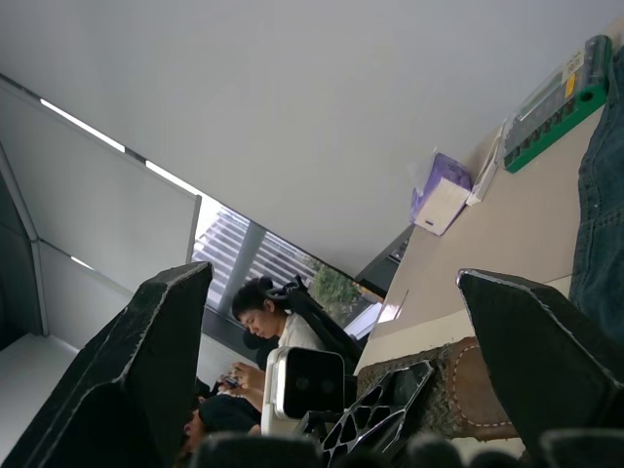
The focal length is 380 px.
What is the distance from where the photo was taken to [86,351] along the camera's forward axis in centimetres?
6.3

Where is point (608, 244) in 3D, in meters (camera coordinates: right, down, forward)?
(0.215, 0.008, 0.275)

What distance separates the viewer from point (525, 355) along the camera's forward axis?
0.252 feet

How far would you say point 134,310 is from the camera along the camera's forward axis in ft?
0.231

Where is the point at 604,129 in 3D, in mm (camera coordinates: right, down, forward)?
(272, -98, 354)

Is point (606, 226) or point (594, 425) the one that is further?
point (606, 226)

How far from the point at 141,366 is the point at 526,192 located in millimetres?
478

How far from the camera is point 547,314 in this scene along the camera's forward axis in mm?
70

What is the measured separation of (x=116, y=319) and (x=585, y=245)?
0.337 metres

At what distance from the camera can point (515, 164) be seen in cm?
49.6

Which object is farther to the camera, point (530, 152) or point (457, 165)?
point (457, 165)

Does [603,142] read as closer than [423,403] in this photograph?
No

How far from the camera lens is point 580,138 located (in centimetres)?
39.4

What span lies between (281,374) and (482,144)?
62.5 centimetres

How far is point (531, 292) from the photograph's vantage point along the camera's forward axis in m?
0.075

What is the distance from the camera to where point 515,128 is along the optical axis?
21.13 inches

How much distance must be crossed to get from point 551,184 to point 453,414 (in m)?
0.372

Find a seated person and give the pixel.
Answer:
[263, 321]
